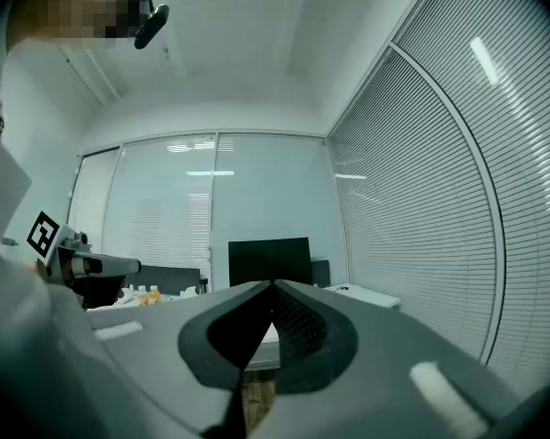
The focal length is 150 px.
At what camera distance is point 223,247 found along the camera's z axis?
46.11 inches

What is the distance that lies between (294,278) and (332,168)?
1.124m

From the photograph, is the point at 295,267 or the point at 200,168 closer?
the point at 295,267

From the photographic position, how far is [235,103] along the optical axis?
4.622 ft

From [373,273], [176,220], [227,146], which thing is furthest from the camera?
[227,146]

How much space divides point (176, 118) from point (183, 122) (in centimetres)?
14.6

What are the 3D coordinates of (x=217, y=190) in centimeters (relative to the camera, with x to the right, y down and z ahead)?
(-50.9, -25.7, 124.9)

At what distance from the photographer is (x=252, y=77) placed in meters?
1.506

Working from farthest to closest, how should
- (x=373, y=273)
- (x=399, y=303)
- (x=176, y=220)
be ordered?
(x=176, y=220)
(x=373, y=273)
(x=399, y=303)

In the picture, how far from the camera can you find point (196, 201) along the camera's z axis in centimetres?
120.2

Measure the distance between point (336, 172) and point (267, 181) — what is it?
71.1 cm

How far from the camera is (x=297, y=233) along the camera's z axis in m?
1.269

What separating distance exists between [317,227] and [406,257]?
29.20 inches

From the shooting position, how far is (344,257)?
4.176 ft

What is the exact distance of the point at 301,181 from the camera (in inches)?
53.62

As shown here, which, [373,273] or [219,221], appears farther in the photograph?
[219,221]

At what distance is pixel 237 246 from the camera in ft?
3.431

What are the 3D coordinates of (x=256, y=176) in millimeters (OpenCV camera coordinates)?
(-167, -395, 1317)

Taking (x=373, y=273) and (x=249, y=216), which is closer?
(x=373, y=273)

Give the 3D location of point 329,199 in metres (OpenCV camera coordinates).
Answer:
(0.523, -0.196, 1.364)

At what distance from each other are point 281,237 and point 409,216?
93.1 cm

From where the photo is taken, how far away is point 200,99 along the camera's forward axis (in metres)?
1.366

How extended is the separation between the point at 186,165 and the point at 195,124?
0.530 metres
